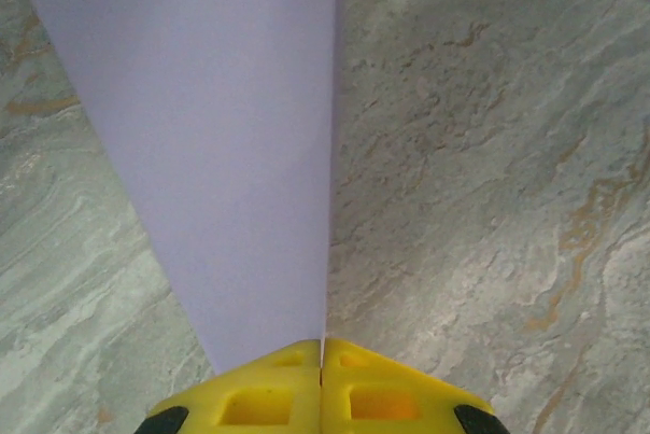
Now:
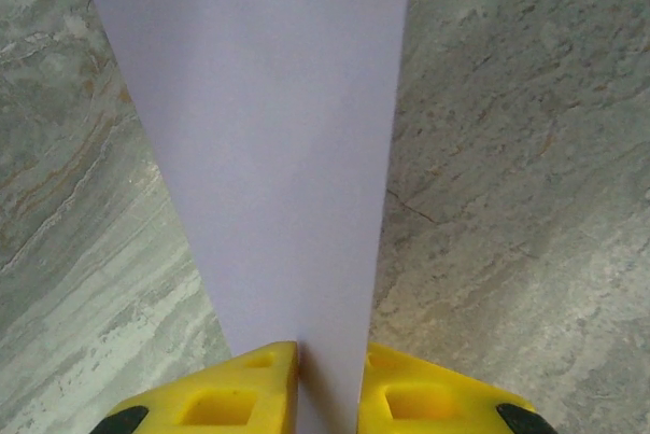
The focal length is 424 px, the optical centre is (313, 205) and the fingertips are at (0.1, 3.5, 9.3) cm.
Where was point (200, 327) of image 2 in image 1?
[95, 352]
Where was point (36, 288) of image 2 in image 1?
out of view
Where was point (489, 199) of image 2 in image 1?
[374, 224]
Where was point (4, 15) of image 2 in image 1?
out of view
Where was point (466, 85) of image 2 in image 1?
[356, 124]
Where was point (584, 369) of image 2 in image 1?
[447, 367]
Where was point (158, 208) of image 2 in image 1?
[50, 227]
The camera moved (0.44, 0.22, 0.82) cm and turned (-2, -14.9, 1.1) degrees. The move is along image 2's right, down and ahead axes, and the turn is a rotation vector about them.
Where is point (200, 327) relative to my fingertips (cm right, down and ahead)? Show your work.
In image 1: (95, 352)
Lens distortion: small
Without the rotation = (95, 352) rotated by (2, 14.9, -1.1) degrees = (224, 326)
Shift in x = 224 - 200 = 24 px
Pixels from centre = 224 - 313 = -89 px
Depth = (focal length · move right - pixels from centre · move ahead) / shift = (424 · 0.44 - (-89) · 0.82) / 24 = (186.56 - (-72.98)) / 24 = 259.54 / 24 = 10.8 cm
Right of the camera = (x - centre x) · depth / focal length = (200 - 313) · 10.8 / 424 = -2.9 cm
Down from the camera = (y - centre y) · depth / focal length = (327 - 205) · 10.8 / 424 = 3.1 cm
From the fingertips = (right, down, depth) - fingertips = (-2.9, 3.1, 10.8) - (0.1, 3.5, 9.3) = (-3.0, -0.4, 1.5) cm
If I closed now, would that point be between the fingertips? maybe
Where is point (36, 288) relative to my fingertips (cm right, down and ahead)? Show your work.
In image 1: out of view, so can't triangulate
Depth ≈ 12.6 cm
Right of the camera ≈ -8.4 cm
Down from the camera ≈ 2.5 cm
From the fingertips = (right, down, depth) - fingertips = (-8.4, 2.5, 12.6) - (0.1, 3.5, 9.3) = (-8.5, -1.0, 3.3) cm
If I closed now, would that point be between the fingertips? no
